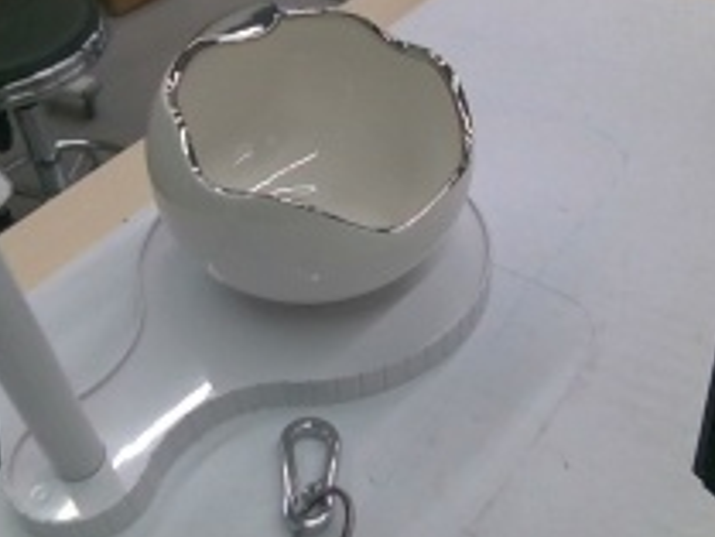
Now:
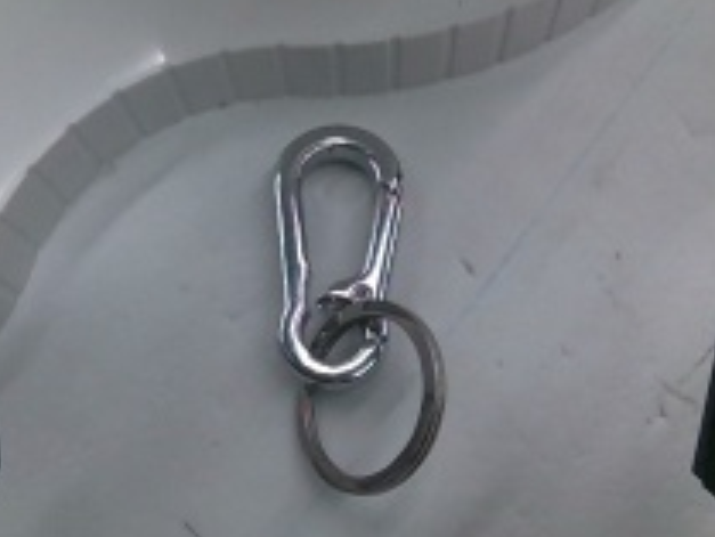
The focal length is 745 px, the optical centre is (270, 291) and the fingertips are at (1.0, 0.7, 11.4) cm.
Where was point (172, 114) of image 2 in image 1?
[231, 413]
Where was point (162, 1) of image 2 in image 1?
[226, 360]
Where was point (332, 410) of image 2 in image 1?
out of view
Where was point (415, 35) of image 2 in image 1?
[344, 378]
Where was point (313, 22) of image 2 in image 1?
[297, 371]
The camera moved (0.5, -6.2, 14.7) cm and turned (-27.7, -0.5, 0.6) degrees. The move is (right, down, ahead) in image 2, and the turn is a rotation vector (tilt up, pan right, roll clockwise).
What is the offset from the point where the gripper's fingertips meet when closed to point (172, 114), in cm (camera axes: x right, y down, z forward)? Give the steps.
In image 1: (231, 413)
Lens distortion: small
With the camera's turn undone = (231, 413) rotated by (27.7, 0.5, -0.6) degrees = (236, 44)
Shift in y = 44 - 114 = -70 px
Pixels from centre = 44 - 291 = -247 px
Depth = (focal length · move down - pixels from centre · move ahead) / shift = (745 · (-6.2) - (-247) · 14.7) / (-70) = (-4619 - (-3630.9)) / (-70) = -988.1 / (-70) = 14.1 cm
Right of the camera = (x - centre x) · depth / focal length = (172 - 270) · 14.1 / 745 = -1.9 cm
Down from the camera = (y - centre y) · depth / focal length = (114 - 291) · 14.1 / 745 = -3.3 cm
From the fingertips = (right, down, depth) - fingertips = (-1.9, -3.3, 14.1) - (1.0, 0.7, 11.4) = (-2.9, -4.0, 2.7) cm
Between the fingers? no
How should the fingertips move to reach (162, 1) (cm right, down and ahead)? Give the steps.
In image 1: (226, 360)
Lens distortion: small
With the camera's turn undone = (226, 360) rotated by (27.7, 0.5, -0.6) degrees = (228, -16)
Shift in x = 228 - 162 = 66 px
Pixels from centre = 228 - 270 = -42 px
Depth = (focal length · move right - pixels from centre · move ahead) / shift = (745 · 0.5 - (-42) · 14.7) / 66 = (372.5 - (-617.4)) / 66 = 989.9 / 66 = 15.0 cm
Right of the camera = (x - centre x) · depth / focal length = (162 - 270) · 15.0 / 745 = -2.2 cm
Down from the camera = (y - centre y) · depth / focal length = (1 - 291) · 15.0 / 745 = -5.8 cm
From the fingertips = (right, down, depth) - fingertips = (-2.2, -5.8, 15.0) - (1.0, 0.7, 11.4) = (-3.2, -6.5, 3.6) cm
Between the fingers? no
